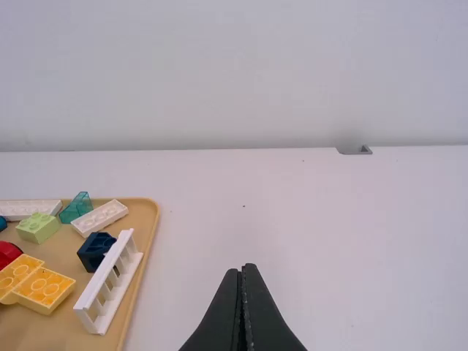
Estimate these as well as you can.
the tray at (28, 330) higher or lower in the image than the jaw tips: Lower
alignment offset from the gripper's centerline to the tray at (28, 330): Left: 7.7 in, then down: 6.6 in
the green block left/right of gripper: Left
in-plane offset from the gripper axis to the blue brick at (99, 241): Left: 6.0 in, then down: 4.9 in
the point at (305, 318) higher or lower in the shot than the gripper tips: Lower
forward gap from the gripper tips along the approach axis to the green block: 8.3 in
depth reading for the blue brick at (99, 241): 12.2 in
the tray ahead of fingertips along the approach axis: 4.0 in
